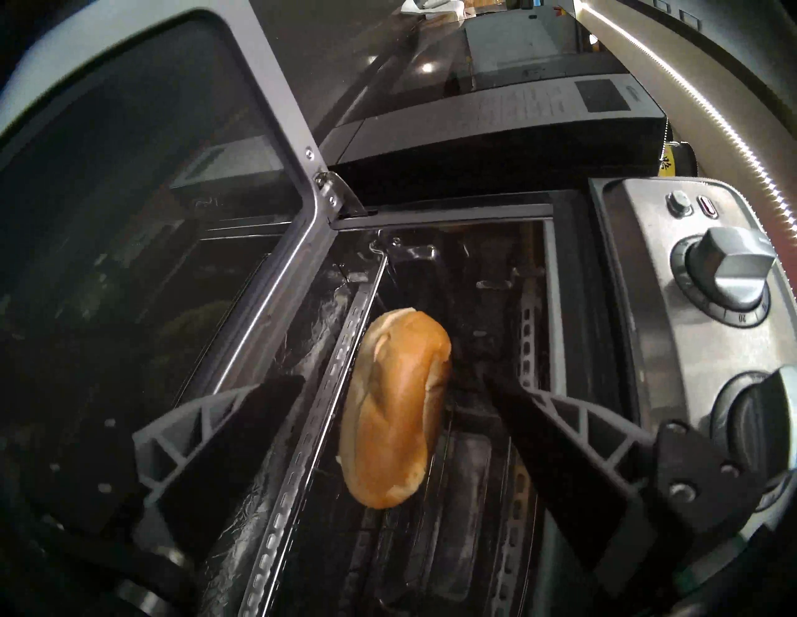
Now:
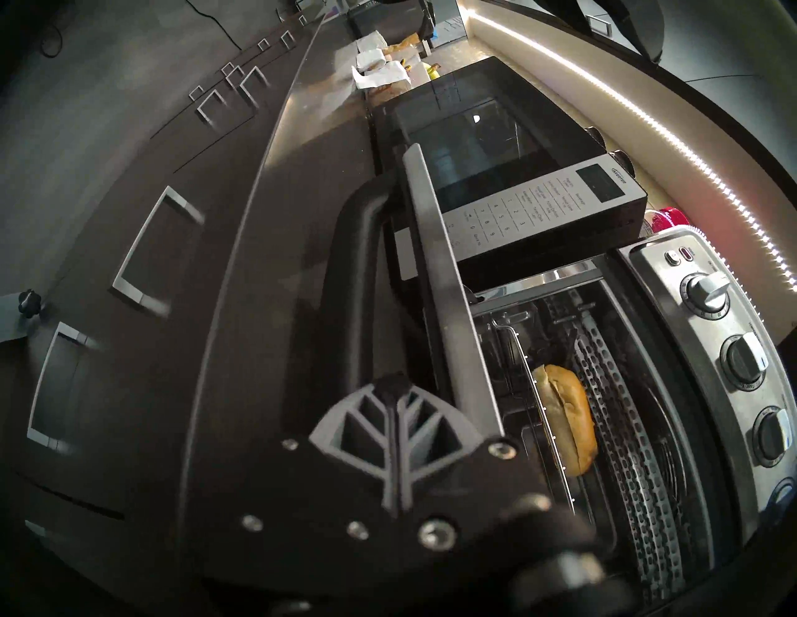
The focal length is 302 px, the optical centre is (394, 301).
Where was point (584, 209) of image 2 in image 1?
[559, 117]
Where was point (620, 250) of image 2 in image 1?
[593, 182]
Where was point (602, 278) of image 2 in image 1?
[550, 220]
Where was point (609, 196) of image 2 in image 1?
[605, 108]
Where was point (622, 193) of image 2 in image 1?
[626, 108]
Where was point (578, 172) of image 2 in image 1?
[577, 83]
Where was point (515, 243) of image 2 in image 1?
[440, 143]
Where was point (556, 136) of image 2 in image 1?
[572, 54]
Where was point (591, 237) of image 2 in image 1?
[565, 167]
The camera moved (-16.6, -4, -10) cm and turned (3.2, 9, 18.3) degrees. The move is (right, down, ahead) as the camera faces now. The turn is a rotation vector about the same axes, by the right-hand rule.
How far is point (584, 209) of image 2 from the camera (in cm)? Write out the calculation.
In image 1: (559, 117)
Lens distortion: too large to triangulate
Depth ≈ 30.3 cm
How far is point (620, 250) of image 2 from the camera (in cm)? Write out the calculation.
In image 1: (593, 182)
Lens distortion: too large to triangulate
Depth ≈ 28.4 cm
